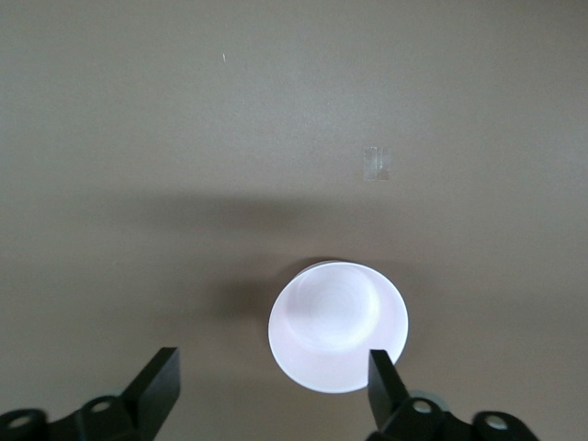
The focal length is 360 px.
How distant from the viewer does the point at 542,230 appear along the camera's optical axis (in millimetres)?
341

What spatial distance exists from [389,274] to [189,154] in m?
0.213

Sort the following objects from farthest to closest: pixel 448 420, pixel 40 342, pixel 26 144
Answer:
pixel 40 342 → pixel 26 144 → pixel 448 420

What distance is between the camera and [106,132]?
0.302 meters

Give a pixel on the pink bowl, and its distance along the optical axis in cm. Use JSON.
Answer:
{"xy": [338, 337], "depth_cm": 34.6}

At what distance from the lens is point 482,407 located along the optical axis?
371mm

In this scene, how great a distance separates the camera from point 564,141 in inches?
12.87

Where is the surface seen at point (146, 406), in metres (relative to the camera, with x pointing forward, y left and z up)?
(0.119, 0.051, -0.061)

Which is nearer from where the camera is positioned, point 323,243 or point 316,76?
point 316,76

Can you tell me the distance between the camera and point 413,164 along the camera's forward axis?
323mm

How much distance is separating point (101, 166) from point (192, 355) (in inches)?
7.55

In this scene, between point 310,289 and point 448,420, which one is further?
point 310,289

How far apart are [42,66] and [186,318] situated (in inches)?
9.67

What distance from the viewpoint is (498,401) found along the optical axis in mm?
370

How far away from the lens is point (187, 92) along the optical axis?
300 mm

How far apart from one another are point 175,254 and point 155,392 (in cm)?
20.9

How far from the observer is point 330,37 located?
0.982 ft

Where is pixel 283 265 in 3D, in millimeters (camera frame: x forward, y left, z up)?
(332, 13, -38)
